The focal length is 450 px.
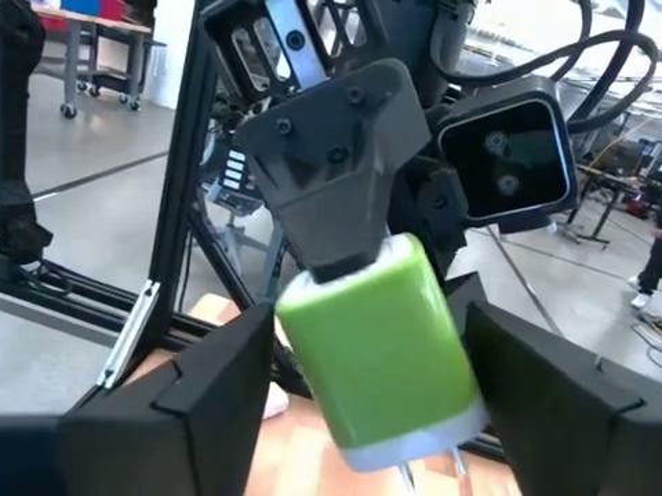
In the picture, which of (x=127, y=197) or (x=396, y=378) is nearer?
(x=396, y=378)

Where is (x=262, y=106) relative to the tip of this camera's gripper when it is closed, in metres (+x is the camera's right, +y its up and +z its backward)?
(-0.035, 0.068, -0.048)

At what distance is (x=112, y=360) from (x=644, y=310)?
15.921 feet

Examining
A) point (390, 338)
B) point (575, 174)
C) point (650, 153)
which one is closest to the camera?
point (390, 338)

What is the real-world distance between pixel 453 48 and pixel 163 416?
0.713 feet

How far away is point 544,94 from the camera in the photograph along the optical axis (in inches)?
6.54

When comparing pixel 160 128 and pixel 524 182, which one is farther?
pixel 160 128

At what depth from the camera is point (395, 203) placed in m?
0.17

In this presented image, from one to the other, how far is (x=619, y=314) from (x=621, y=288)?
930 millimetres

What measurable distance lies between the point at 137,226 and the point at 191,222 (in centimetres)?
254.4

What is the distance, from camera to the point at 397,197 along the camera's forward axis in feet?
0.57

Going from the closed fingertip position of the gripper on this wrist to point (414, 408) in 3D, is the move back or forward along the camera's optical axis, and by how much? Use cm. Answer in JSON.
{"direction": "back", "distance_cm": 2.4}

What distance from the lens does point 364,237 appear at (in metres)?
0.10

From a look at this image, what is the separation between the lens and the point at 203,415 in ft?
0.21

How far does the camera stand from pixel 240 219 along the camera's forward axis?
292.0 centimetres

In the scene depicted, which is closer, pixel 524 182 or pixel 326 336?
pixel 326 336

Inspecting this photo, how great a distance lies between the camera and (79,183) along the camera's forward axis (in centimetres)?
323.8

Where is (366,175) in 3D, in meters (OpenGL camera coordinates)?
(0.009, 0.019, -0.118)

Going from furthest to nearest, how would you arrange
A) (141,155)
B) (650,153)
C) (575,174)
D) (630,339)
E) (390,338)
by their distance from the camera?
1. (650,153)
2. (141,155)
3. (630,339)
4. (575,174)
5. (390,338)

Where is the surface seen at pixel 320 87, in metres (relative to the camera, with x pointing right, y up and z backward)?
(-0.003, 0.051, -0.141)

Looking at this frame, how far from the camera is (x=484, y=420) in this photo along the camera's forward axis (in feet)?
0.28

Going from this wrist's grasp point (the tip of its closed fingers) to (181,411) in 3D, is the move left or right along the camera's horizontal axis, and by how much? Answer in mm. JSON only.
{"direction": "left", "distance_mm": 31}

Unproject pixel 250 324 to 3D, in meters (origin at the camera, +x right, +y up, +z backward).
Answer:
(-0.016, -0.016, -0.091)

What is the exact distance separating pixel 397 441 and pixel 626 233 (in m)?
6.37

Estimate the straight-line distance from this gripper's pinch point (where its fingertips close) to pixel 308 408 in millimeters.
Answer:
594

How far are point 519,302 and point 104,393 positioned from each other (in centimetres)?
343.1

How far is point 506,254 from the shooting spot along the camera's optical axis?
4688mm
